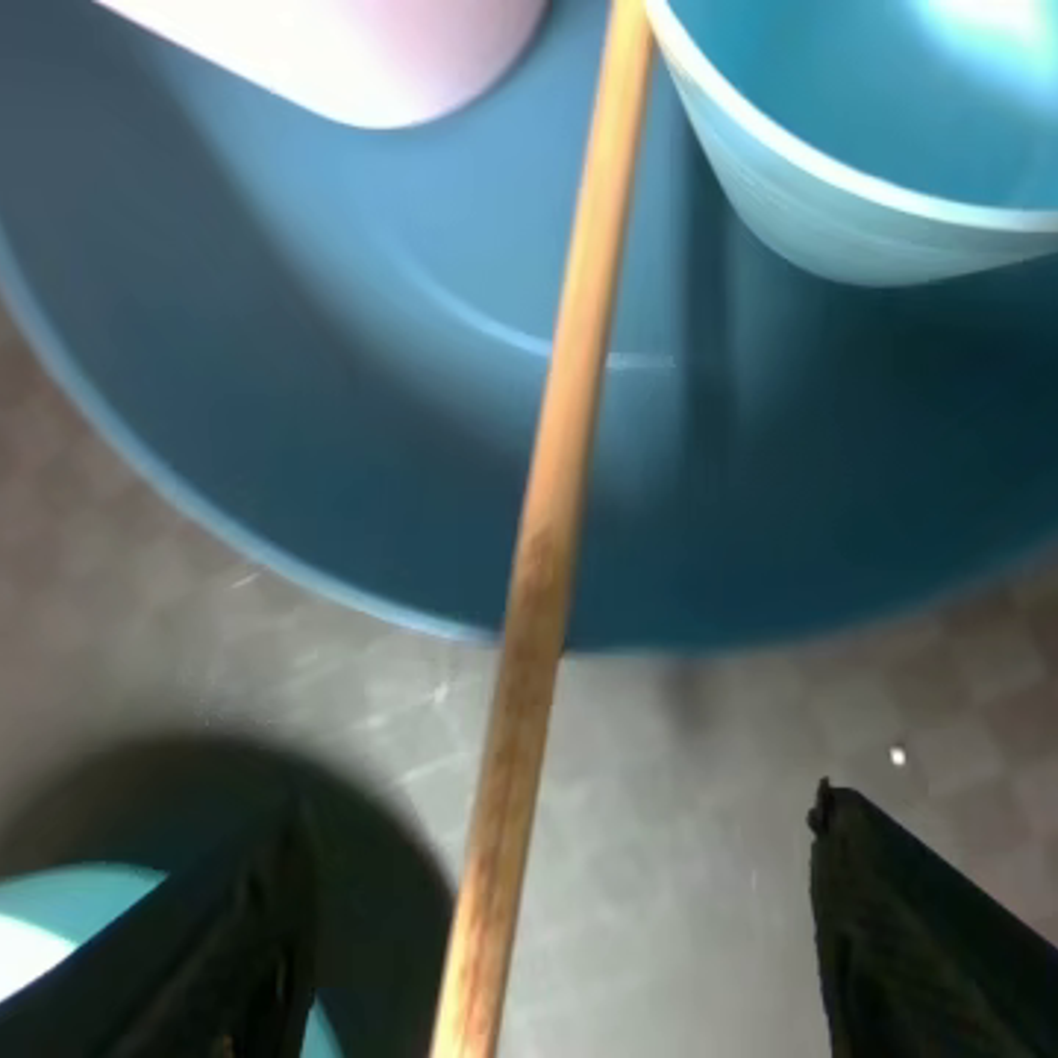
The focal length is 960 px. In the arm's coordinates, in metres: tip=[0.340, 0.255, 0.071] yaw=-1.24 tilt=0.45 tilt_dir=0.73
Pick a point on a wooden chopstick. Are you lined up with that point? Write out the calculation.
Wooden chopstick: at (589, 295)
Going straight down, the gripper lands at: (624, 709)
Error right in the image ≈ -0.001 m
Error up in the image ≈ 0.065 m
Image right, in the arm's axes = (cos(yaw), sin(yaw)) = (cos(-1.24), sin(-1.24)) = (0.325, -0.946)
Image up, in the arm's axes = (-sin(yaw), cos(yaw)) = (0.946, 0.325)
Move = error right × image right + error up × image up = -0.001 × (0.325, -0.946) + 0.065 × (0.946, 0.325) = (0.061, 0.022) m
Goal = tip + move = (0.340, 0.255) + (0.061, 0.022) = (0.401, 0.277) m
Distance to move = √(0.061² + 0.022²) = 0.065 m
Lined up (within 0.02 m)? 0.065 ≥ 0.02, so no
